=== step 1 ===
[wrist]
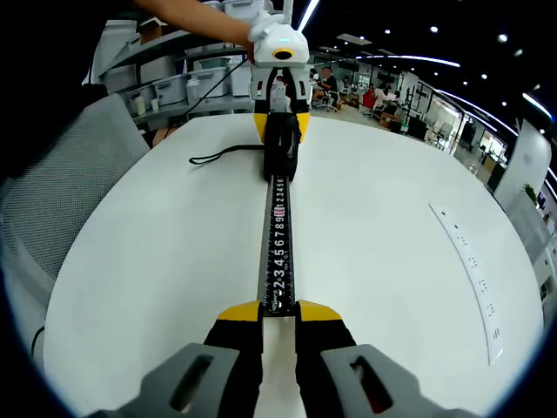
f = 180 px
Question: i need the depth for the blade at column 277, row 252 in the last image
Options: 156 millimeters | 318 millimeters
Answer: 156 millimeters

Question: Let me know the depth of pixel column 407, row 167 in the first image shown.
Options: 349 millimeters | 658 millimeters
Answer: 349 millimeters

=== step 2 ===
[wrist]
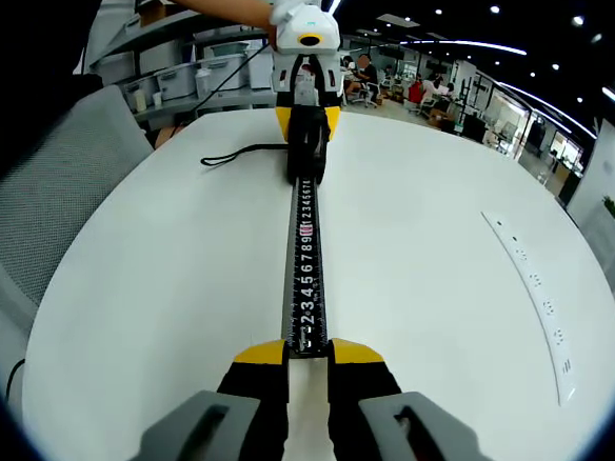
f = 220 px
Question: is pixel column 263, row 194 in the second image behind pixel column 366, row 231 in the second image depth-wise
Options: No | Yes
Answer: Yes

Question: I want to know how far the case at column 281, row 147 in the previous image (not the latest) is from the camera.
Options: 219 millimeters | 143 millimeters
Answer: 219 millimeters

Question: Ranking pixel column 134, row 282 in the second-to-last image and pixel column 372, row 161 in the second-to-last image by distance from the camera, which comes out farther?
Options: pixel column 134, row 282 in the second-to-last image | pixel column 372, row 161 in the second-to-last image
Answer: pixel column 372, row 161 in the second-to-last image

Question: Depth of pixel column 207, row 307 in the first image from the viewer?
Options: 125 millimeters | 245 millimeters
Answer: 125 millimeters

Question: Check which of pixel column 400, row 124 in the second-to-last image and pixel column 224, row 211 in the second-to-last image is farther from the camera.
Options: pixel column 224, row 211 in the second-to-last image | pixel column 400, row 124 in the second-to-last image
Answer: pixel column 400, row 124 in the second-to-last image

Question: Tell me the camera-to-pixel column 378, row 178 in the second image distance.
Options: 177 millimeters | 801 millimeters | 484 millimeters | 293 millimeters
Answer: 293 millimeters

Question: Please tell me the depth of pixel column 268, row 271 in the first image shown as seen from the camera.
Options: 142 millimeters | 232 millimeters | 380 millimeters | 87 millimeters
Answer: 142 millimeters

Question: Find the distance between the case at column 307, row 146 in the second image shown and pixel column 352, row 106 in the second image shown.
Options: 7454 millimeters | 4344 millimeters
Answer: 4344 millimeters

